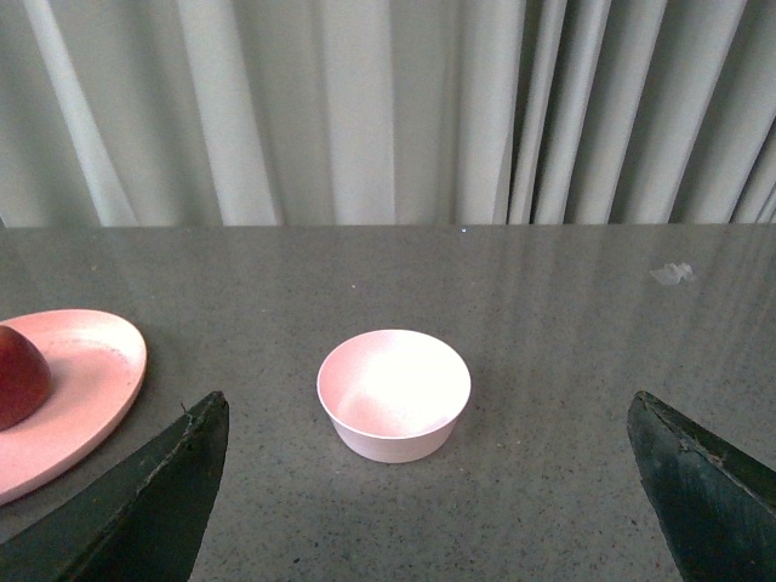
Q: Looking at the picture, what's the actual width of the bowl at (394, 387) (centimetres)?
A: ~11.8 cm
